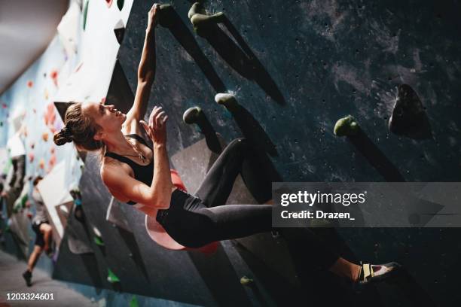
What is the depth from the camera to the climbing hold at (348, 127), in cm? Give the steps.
Edge pixels: (333, 127), (359, 127)
True span across the view ≈ 9.5 cm
Apparent span = 359 - 333 = 26 px
Focal length ≈ 450 px
Distance = focal length × true span / apparent span = 450 × 9.5 / 26 = 164.4 cm
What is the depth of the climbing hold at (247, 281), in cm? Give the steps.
Edge pixels: (239, 278), (253, 284)
True span across the view ≈ 6.8 cm
Apparent span = √((253 - 239)² + (284 - 278)²) = 15 px
Distance = focal length × true span / apparent span = 450 × 6.8 / 15 = 204.0 cm
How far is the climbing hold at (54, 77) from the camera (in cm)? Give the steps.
Edge pixels: (56, 69), (55, 85)
True span across the view ≈ 12.3 cm
Apparent span = √((56 - 55)² + (85 - 69)²) = 16 px
Distance = focal length × true span / apparent span = 450 × 12.3 / 16 = 345.9 cm
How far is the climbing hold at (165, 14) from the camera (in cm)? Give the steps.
Edge pixels: (166, 4), (165, 27)
True span across the view ≈ 10.9 cm
Apparent span = √((166 - 165)² + (27 - 4)²) = 23 px
Distance = focal length × true span / apparent span = 450 × 10.9 / 23 = 213.3 cm
